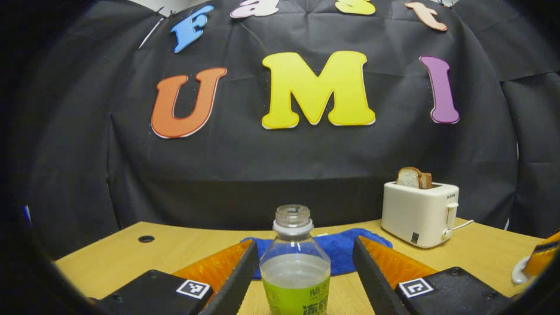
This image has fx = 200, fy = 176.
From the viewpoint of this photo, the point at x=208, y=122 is 21 inches away.
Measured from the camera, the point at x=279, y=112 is 20 inches away.
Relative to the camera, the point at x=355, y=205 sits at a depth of 19 inches.
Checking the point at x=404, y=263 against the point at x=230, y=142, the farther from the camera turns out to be the point at x=230, y=142.
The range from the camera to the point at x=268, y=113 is 20 inches.
